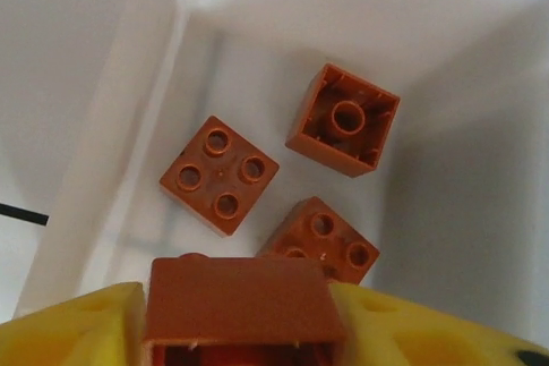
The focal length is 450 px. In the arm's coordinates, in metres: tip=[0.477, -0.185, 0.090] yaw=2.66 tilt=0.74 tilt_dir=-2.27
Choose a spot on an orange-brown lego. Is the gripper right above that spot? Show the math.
Orange-brown lego: at (242, 298)
Going straight down, the gripper lands at: (233, 305)
Offset right in the picture ≈ -0.001 m
Offset up in the picture ≈ 0.003 m
Picture right, in the arm's axes = (cos(yaw), sin(yaw)) = (cos(2.66), sin(2.66)) = (-0.886, 0.463)
Picture up, in the arm's axes = (-sin(yaw), cos(yaw)) = (-0.463, -0.886)
Move = offset right * picture right + offset up * picture up = -0.001 * (-0.886, 0.463) + 0.003 * (-0.463, -0.886) = (-0.001, -0.003) m
Goal = tip + move = (0.477, -0.185) + (-0.001, -0.003) = (0.476, -0.188) m
Length of the move = sqrt((-0.001)^2 + (-0.003)^2) = 0.003 m
Lined up (within 0.02 m)? 0.003 < 0.02, so yes
